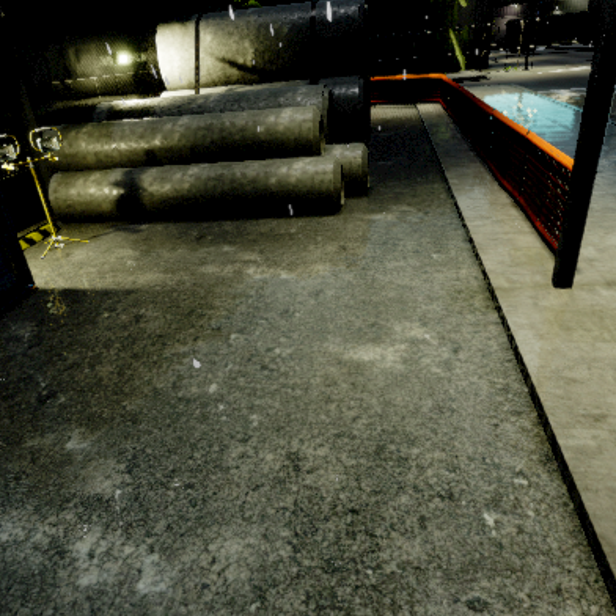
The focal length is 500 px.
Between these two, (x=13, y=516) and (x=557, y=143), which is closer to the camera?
(x=13, y=516)

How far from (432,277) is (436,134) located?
1052 centimetres

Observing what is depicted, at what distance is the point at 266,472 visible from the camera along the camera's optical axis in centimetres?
365

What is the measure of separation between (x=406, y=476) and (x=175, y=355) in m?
2.84

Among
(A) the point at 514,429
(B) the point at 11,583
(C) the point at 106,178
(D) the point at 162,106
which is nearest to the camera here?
(B) the point at 11,583

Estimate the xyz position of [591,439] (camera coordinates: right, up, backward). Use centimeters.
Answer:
(200, -94, -354)

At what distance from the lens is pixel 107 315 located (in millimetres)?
6318

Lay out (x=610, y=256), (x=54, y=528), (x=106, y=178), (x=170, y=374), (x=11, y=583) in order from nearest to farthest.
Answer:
(x=11, y=583) → (x=54, y=528) → (x=170, y=374) → (x=610, y=256) → (x=106, y=178)

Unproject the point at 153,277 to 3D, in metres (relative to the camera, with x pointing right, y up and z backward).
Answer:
(-2.28, 0.43, -7.36)

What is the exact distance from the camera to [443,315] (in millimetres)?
5669

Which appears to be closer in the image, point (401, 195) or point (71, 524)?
point (71, 524)

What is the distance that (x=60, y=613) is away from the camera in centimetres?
274

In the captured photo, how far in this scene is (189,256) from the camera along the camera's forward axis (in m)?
8.04

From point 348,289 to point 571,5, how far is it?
9921 centimetres

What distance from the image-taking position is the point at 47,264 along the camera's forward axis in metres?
8.22

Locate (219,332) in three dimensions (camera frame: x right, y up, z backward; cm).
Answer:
(-102, -29, -568)

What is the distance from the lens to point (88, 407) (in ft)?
14.9

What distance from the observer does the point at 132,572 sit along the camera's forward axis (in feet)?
9.69

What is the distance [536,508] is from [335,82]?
1255cm

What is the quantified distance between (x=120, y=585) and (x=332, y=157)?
7947mm

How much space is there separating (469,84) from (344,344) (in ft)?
110

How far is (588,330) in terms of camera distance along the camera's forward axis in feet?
16.0

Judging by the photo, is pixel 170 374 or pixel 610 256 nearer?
pixel 170 374
